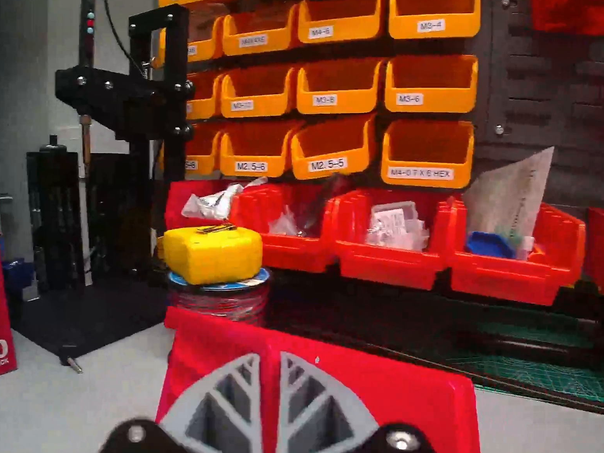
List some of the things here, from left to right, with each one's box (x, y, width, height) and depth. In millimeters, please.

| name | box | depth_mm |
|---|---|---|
| yellow storage bin | [162, 224, 101, 61] | 300 |
| yellow storage bin | [220, 120, 83, 57] | 496 |
| yellow storage bin | [220, 64, 76, 54] | 488 |
| yellow storage bin | [222, 4, 76, 52] | 433 |
| red plastic bin | [229, 184, 108, 89] | 395 |
| yellow storage bin | [291, 114, 85, 66] | 470 |
| yellow storage bin | [296, 58, 89, 56] | 453 |
| yellow storage bin | [381, 119, 93, 70] | 446 |
| yellow storage bin | [385, 55, 93, 58] | 419 |
| red plastic bin | [438, 196, 147, 110] | 286 |

